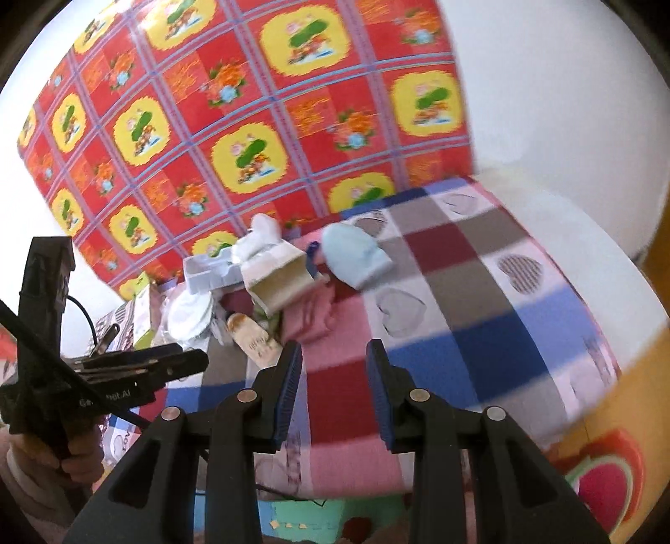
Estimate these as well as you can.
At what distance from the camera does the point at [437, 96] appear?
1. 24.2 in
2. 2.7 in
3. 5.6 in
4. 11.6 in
4
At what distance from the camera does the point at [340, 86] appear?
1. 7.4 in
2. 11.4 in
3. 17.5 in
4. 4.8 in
2
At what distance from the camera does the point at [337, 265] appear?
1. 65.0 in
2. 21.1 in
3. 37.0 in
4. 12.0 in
4
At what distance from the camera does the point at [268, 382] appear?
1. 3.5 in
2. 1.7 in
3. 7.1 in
1
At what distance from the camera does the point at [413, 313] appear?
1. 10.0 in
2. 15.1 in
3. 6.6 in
1
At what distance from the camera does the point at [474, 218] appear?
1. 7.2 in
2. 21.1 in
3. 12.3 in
3
